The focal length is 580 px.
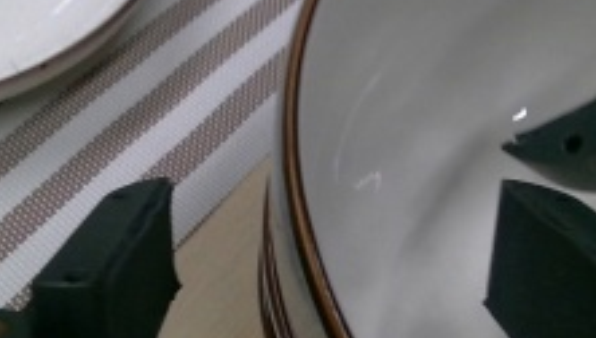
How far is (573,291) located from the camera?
0.08 m

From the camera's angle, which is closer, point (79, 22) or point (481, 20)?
point (481, 20)

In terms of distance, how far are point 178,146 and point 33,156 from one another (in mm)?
49

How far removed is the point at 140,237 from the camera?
0.08 meters

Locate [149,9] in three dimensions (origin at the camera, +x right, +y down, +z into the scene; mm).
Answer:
(-59, -63, 231)

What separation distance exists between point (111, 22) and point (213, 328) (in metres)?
0.10

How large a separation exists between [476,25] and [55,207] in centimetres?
13.9

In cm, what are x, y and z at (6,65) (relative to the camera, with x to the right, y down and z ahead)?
(-10.2, -3.6, 20.2)

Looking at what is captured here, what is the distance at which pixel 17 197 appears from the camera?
0.19m

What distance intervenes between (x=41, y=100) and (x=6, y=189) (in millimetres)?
36

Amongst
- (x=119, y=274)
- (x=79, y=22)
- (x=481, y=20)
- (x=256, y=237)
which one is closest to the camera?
(x=119, y=274)

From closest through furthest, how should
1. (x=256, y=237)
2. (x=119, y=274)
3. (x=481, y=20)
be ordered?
1. (x=119, y=274)
2. (x=481, y=20)
3. (x=256, y=237)

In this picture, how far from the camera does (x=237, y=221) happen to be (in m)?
0.19

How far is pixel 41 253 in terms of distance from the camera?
0.18 meters

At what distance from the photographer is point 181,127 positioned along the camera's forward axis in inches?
8.18

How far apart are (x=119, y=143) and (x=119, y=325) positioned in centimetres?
13.8

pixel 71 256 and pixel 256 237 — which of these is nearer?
pixel 71 256

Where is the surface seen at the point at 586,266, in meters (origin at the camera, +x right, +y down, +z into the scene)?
(0.038, 0.013, 0.076)

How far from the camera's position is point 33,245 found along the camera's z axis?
181mm

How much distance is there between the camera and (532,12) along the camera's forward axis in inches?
5.35

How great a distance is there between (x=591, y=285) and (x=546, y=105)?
86 millimetres

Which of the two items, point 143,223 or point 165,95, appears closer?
point 143,223

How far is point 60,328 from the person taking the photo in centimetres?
6.8
